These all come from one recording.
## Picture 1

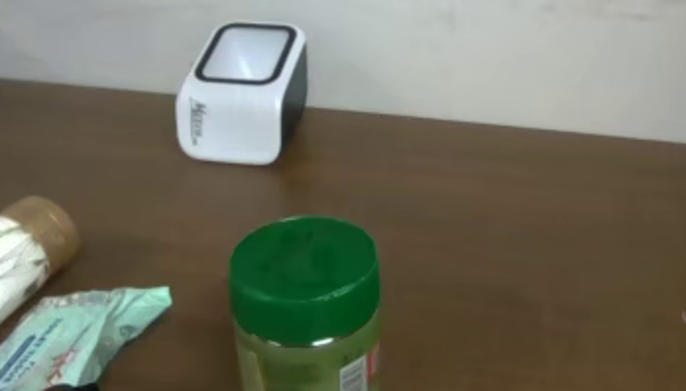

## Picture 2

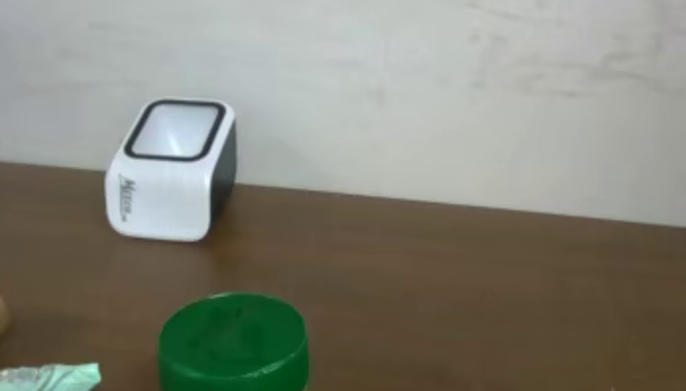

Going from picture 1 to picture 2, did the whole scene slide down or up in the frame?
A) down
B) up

A

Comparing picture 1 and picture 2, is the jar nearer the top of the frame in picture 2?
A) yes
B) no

B

